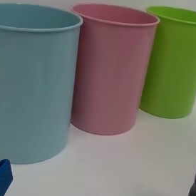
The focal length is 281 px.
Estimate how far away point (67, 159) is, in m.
0.47
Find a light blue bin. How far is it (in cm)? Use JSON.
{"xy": [20, 80], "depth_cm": 36.7}
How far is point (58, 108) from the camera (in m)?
0.42
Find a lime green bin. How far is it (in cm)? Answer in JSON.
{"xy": [177, 60], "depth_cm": 56.7}
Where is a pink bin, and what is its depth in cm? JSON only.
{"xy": [110, 67], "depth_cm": 47.4}
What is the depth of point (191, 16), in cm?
65.4
